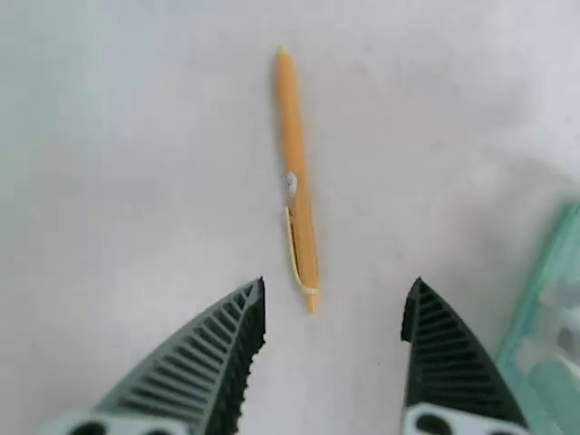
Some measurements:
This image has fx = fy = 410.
### Is the surface at 354,31 less than 10 cm out from the lens? Yes or no?
No.

### Find the distance between the pen located at 298,181 and the surface at 298,33. (in cm) Reply in plain English.
Best guess: 8.2 cm.

### is the surface at 493,176 nearer to camera compared to the surface at 430,355
Yes or no?
No.

### Depth of the pen located at 298,181 from the viewer in cm? Reply in plain English.
About 23.3 cm.

### If you measured straight from the surface at 146,418 to the surface at 500,146 with a ruler, what would you get in cm? Reply in plain English.
It's about 21.2 cm.

### What's the camera's distance to the surface at 500,146 in cm? Reply in plain English.
Maybe 22.0 cm.

### If I drew a straight line from the surface at 430,355 to the surface at 339,43, how long would it be in cm? Reply in plain English.
Looks like 18.3 cm.

